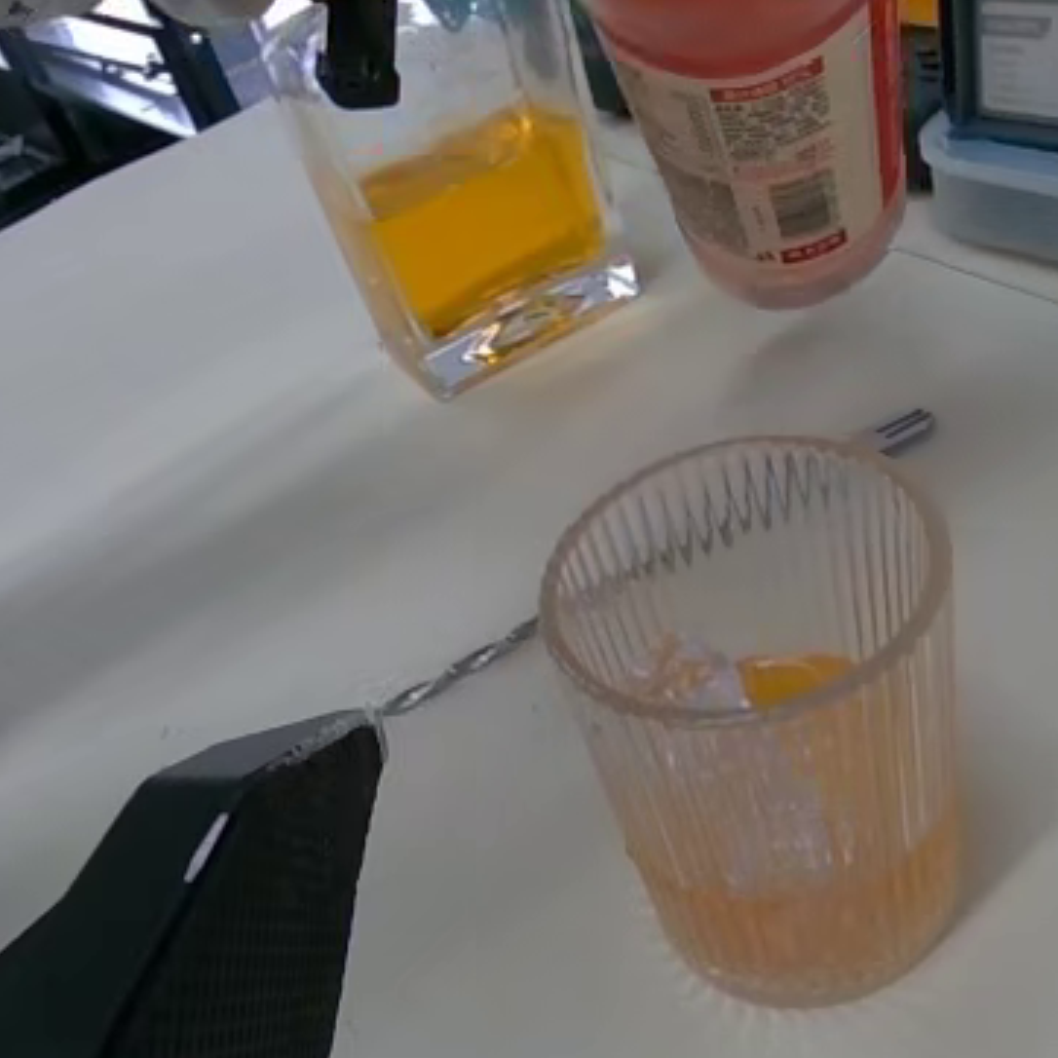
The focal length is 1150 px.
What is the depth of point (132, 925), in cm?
6.3
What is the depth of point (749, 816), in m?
0.18
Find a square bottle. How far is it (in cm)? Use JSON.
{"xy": [460, 203], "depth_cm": 37.2}
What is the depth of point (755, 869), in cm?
19.4
